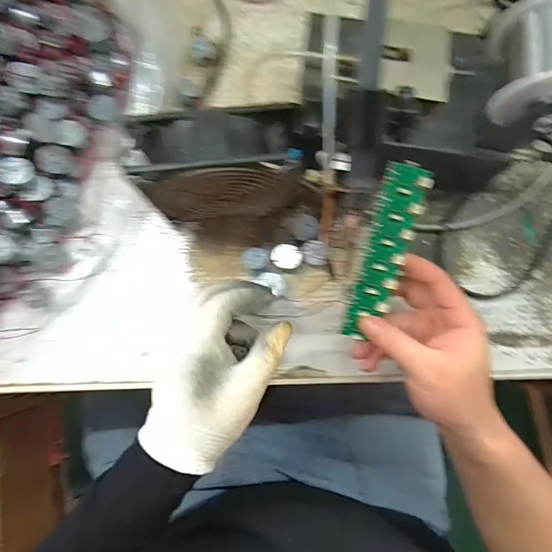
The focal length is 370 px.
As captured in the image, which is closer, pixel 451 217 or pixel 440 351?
pixel 440 351

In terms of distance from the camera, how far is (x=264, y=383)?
263 mm

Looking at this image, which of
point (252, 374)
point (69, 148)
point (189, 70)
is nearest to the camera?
point (252, 374)

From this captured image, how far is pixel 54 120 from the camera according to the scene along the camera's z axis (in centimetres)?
32.6

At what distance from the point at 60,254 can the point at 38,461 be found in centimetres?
44.5

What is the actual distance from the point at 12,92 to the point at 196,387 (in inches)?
11.79

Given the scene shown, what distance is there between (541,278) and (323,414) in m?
0.28

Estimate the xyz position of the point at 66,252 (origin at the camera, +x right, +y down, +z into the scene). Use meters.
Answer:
(-0.195, -0.021, 0.347)

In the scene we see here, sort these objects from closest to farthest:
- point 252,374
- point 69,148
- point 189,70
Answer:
point 252,374
point 69,148
point 189,70

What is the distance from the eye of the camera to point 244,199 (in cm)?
30.9

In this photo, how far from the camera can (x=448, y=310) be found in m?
0.29

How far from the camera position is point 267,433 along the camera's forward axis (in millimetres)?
449

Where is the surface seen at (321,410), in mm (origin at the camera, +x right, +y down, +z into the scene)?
(56, 164, 457)

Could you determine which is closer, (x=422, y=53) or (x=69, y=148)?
(x=422, y=53)

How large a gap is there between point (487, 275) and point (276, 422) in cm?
29.1

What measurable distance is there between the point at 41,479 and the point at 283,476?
0.44 m

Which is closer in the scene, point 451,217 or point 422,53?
point 422,53

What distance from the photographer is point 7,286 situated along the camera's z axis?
1.059 feet

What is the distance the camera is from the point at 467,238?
0.36 meters

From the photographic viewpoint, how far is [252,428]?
0.46 m

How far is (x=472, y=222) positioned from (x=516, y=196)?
0.172 feet

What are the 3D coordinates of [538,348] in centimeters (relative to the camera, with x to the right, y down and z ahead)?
(24.3, 6.7, 34.5)

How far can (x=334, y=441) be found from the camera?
1.451ft
